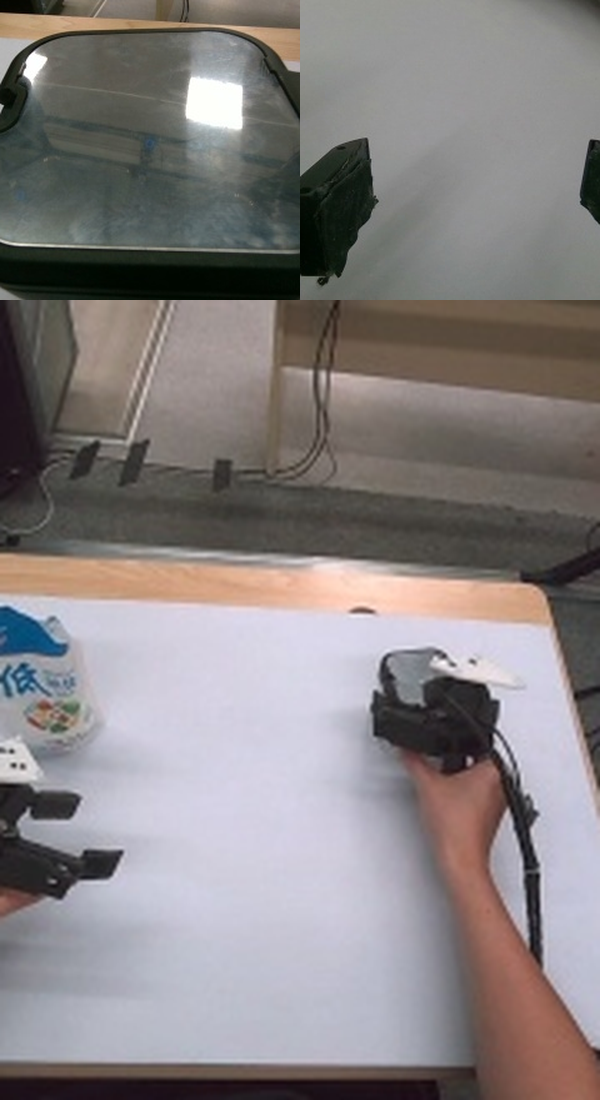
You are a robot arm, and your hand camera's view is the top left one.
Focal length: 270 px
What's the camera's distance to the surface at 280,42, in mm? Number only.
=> 275
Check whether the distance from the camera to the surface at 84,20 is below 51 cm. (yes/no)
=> yes
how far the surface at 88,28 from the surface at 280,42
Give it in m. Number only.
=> 0.197
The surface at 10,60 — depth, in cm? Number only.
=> 22.5
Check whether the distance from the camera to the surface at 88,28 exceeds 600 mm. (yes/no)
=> no
